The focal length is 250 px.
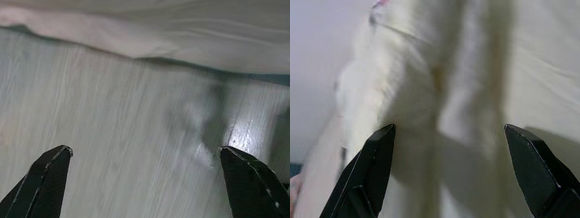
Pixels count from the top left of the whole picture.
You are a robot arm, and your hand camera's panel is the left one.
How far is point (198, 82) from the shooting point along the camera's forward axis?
1.688 feet

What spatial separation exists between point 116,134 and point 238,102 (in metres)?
0.255

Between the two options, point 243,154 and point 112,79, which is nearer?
point 243,154

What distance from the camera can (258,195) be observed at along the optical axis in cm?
8.2

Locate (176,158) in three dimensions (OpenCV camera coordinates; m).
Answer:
(0.063, 0.101, 0.510)

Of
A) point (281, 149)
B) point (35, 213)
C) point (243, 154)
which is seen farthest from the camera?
point (281, 149)

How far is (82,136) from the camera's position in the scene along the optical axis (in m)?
0.564

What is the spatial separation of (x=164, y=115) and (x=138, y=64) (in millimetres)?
120

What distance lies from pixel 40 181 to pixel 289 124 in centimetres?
50.9

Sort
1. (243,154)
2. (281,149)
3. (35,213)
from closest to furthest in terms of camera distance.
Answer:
(35,213)
(243,154)
(281,149)

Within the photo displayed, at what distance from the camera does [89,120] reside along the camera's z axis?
1.840ft

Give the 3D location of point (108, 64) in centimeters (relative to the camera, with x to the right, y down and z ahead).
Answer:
(-8.0, -9.6, 54.6)

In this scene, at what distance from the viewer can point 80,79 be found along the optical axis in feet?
1.868

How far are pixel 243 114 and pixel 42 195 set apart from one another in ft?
1.574

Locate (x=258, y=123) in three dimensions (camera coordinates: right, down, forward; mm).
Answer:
(218, 27, 493)

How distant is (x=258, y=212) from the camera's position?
81 mm

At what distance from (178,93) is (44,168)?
452mm

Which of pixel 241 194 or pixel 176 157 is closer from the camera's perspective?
pixel 241 194

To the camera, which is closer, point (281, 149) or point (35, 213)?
point (35, 213)

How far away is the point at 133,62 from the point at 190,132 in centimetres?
18.3

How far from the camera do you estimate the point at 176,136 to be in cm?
51.4

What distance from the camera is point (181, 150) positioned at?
51.0cm

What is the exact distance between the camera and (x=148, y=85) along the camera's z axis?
1.720ft
